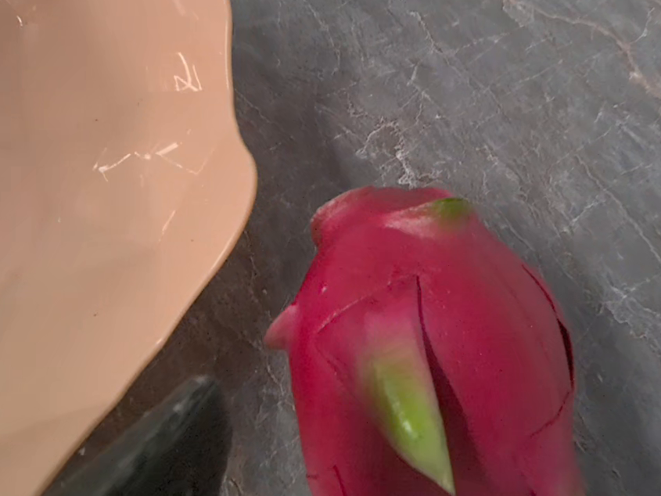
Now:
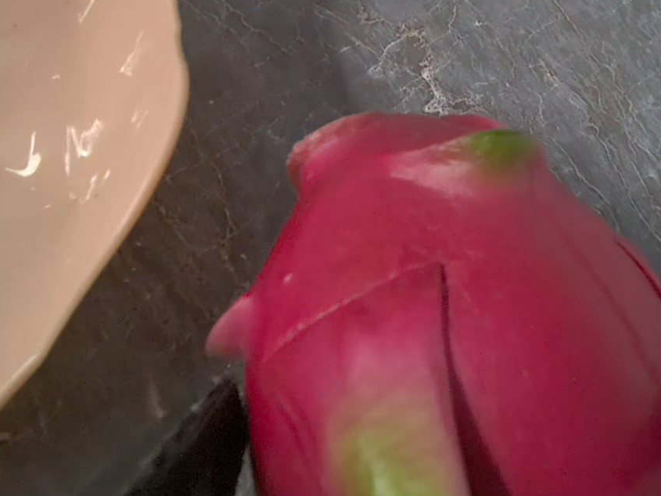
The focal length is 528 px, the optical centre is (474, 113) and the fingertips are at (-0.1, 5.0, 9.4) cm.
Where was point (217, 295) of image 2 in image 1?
[245, 319]
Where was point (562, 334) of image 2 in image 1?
[486, 312]
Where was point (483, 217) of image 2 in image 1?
[441, 249]
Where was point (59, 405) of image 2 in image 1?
[144, 390]
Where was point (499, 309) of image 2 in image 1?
[450, 299]
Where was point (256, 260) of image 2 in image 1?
[276, 293]
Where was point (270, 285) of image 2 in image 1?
[310, 294]
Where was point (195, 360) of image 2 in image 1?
[231, 364]
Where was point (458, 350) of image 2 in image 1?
[427, 321]
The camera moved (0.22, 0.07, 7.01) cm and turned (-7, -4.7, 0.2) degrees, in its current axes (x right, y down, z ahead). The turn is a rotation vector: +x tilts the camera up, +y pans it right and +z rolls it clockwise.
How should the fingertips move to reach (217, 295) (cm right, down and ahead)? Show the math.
Same point in image 1: (245, 319)
Lens distortion: small
With the camera's turn undone = (245, 319) rotated by (7, 4.7, -0.2) degrees = (303, 243)
Parallax in x = 303 − 217 = 86 px
Pixels from centre = 303 − 474 = -171 px
Depth = (focal length × move right − pixels from centre × move ahead) ÷ parallax = (528 × 0.22 − (-171) × 7.01) ÷ 86 = (116.16 − (-1198.71)) ÷ 86 = 1314.87 ÷ 86 = 15.3 cm
Right of the camera ≈ -7.5 cm
Down from the camera ≈ 4.9 cm
From the fingertips = (right, down, depth) − fingertips = (-7.5, 4.9, 15.3) − (-0.1, 5.0, 9.4) = (-7.4, -0.1, 5.9) cm
Is that point where the fingertips would close? no
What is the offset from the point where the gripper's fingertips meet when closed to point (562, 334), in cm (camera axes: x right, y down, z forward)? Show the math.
Same point in image 1: (486, 312)
Lens distortion: small, but non-square pixels can throw off triangulation
Depth by eye ≈ 8.1 cm
Right of the camera ≈ 1.4 cm
Down from the camera ≈ 3.2 cm
From the fingertips = (right, down, depth) − fingertips = (1.4, 3.2, 8.1) − (-0.1, 5.0, 9.4) = (1.5, -1.8, -1.3) cm
Is that point where the fingertips would close? no
